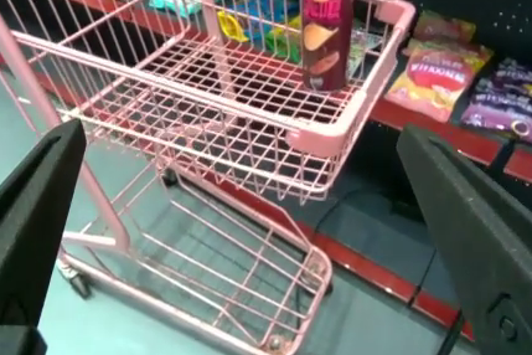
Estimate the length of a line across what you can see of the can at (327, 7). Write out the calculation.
Real span ≈ 6.5 cm
Opposite edges: (300, 7), (352, 8)
Apparent span = √((352 − 300)² + (8 − 7)²) = 52 px
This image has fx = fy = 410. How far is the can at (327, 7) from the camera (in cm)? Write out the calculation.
Depth = focal length × real span ÷ apparent span = 410 × 6.5 ÷ 52 = 51.2 cm
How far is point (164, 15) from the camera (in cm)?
98.7
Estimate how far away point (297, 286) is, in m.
0.984
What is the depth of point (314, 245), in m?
0.991
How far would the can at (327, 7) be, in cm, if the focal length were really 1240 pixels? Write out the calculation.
Depth = focal length × real span ÷ apparent span = 1240 × 6.5 ÷ 52 = 155.0 cm
